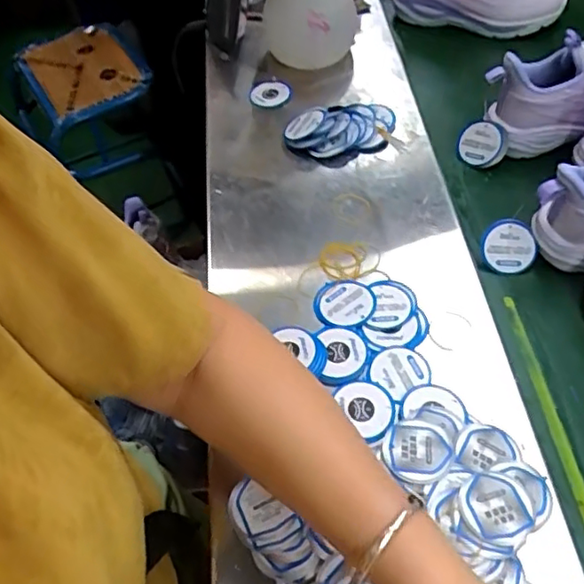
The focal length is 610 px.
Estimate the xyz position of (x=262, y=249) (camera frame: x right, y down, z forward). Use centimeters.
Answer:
(-2.8, -4.0, 58.4)

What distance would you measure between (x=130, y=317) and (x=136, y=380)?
0.043 meters

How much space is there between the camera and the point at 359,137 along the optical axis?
0.615 m

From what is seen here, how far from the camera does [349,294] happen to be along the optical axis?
0.521m

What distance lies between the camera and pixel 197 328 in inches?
13.44

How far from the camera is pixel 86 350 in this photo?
302mm

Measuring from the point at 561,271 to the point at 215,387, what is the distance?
1.170 ft

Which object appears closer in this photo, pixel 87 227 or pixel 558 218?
pixel 87 227

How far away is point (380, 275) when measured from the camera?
535 mm

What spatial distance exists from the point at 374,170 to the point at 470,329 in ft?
0.651

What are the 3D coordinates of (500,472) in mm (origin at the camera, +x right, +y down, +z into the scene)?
(143, 124, 423)

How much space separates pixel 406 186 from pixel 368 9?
11.19 inches

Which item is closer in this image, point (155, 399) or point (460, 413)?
point (155, 399)

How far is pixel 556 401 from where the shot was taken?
0.491 meters

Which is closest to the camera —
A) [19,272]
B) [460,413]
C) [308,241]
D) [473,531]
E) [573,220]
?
[19,272]

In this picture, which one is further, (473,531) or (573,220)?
(573,220)

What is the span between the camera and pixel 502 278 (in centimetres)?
56.1

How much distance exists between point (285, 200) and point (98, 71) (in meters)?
0.740

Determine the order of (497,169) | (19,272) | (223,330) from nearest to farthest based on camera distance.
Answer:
1. (19,272)
2. (223,330)
3. (497,169)

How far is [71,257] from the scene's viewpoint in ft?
0.910

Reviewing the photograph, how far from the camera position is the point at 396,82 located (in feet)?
2.203

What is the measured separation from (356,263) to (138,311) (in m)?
0.280

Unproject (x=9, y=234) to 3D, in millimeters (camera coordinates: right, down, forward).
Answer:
(-117, -24, 255)
